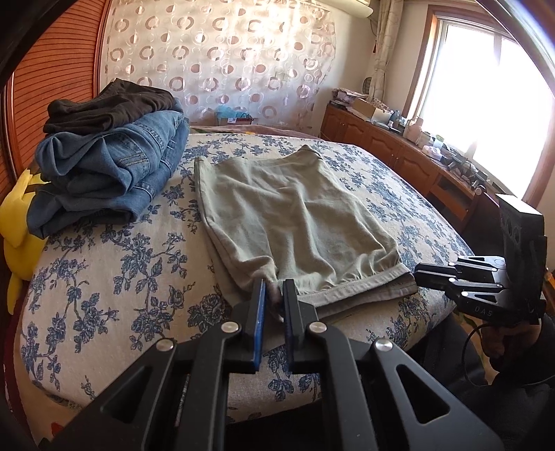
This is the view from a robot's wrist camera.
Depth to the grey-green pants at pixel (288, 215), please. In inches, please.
~9.2 inches.
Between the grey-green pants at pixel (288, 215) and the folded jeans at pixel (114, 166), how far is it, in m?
~0.184 meters.
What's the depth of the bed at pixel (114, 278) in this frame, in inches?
~5.7 inches.
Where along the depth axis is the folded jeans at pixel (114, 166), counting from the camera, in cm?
~13.8 centimeters.
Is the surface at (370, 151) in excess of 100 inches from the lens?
Nope.
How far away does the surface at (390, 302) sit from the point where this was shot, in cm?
~18.6 centimeters.
